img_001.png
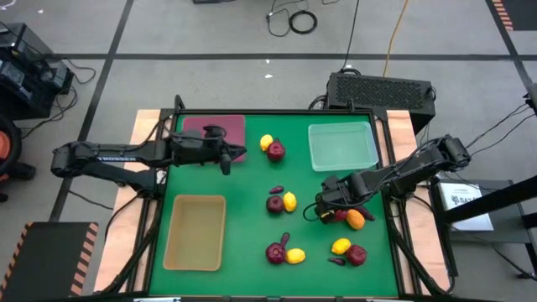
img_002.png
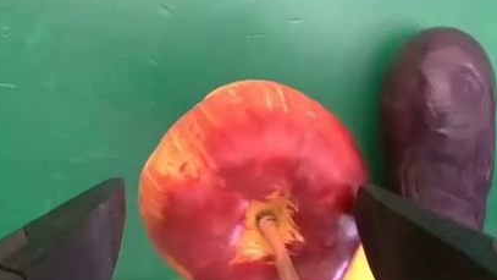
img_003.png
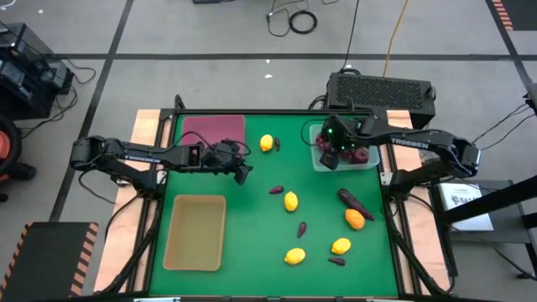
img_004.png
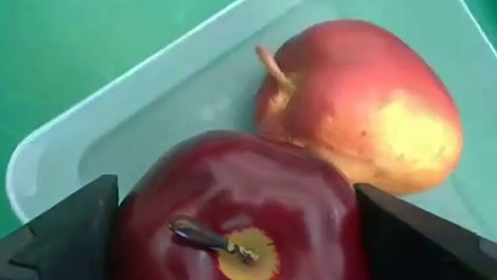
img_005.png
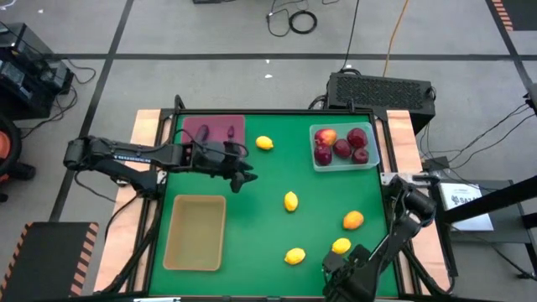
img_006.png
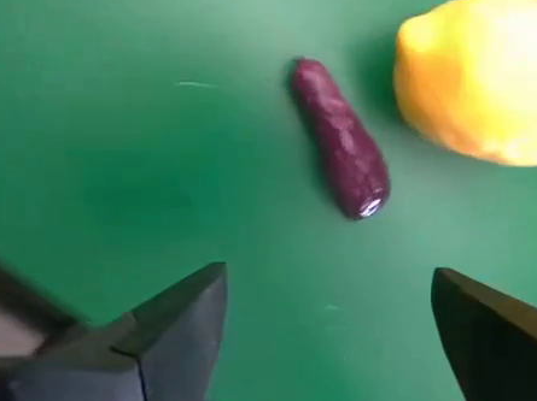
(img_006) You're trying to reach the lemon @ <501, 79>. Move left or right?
right

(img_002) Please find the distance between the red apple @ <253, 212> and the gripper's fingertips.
0.3 in

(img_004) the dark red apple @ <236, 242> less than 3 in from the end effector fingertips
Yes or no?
yes

